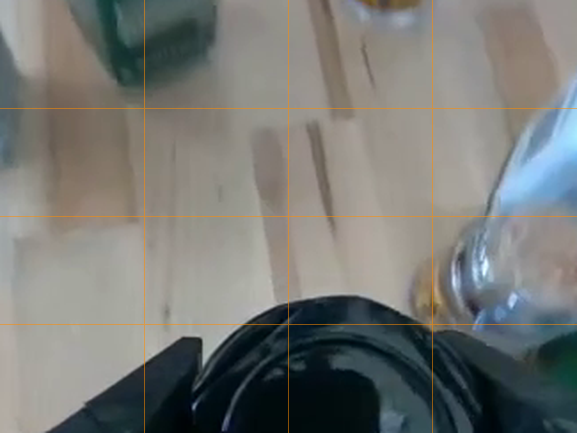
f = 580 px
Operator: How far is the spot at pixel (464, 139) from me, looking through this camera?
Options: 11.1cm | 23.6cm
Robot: 23.6cm
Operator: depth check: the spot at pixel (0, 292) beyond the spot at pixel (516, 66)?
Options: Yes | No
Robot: No
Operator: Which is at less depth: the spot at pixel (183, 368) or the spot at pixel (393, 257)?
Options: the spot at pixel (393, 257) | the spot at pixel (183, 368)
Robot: the spot at pixel (183, 368)
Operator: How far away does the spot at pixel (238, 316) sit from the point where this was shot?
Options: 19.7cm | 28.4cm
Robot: 19.7cm
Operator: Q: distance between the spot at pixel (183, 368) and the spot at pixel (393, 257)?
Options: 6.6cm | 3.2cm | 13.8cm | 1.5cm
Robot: 13.8cm
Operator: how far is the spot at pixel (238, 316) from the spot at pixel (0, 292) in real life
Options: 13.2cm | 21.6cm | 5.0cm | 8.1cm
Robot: 8.1cm
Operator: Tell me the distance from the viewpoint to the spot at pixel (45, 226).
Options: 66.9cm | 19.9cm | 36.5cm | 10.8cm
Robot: 19.9cm
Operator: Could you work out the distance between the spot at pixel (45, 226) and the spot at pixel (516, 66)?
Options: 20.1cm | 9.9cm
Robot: 20.1cm
